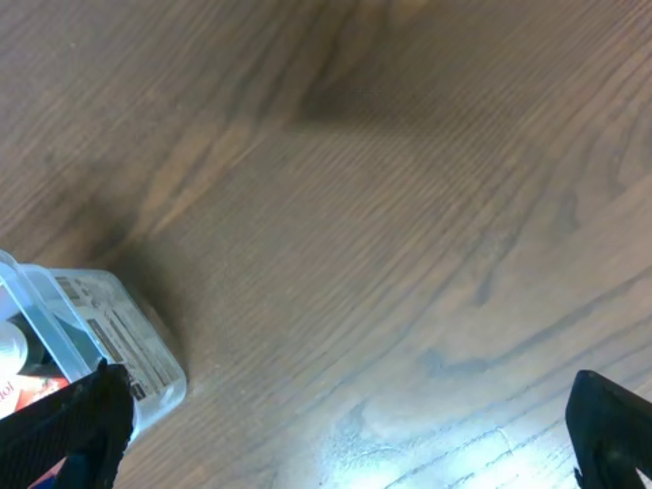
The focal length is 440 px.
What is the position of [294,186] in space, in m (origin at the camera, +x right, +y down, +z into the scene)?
(-0.021, -0.039, 0.299)

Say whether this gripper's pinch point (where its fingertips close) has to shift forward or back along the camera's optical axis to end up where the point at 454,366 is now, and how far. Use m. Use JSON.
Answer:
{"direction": "forward", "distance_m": 0.184}

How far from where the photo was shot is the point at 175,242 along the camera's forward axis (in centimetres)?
31.2

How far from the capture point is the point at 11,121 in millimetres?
336

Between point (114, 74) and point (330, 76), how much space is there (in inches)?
6.22

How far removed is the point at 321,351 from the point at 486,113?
189 mm

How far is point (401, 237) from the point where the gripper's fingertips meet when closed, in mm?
201

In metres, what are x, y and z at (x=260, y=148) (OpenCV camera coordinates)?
(-0.045, -0.065, 0.304)

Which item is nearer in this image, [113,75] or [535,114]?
[535,114]

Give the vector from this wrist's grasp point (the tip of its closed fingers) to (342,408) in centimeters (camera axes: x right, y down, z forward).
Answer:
(0.7, 7.3, 19.5)

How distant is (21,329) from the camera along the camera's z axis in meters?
0.227

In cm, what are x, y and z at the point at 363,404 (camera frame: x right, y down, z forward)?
(2.5, 10.5, 28.8)

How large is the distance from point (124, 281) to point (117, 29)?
18.3 centimetres

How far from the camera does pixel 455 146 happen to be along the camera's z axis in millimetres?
282

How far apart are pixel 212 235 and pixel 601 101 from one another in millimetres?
268

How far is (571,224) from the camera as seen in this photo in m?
0.269

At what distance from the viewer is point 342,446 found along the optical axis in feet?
0.950

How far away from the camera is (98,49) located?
0.326m

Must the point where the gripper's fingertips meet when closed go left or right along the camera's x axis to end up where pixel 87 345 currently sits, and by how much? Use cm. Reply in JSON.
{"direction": "left", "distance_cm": 13.0}

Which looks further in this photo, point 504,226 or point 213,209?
point 213,209

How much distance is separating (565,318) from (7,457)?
0.927ft

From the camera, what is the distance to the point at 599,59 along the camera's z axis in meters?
0.268

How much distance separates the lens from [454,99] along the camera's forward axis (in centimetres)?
28.3

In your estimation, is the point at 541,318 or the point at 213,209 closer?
the point at 541,318

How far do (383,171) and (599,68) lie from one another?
0.151 metres
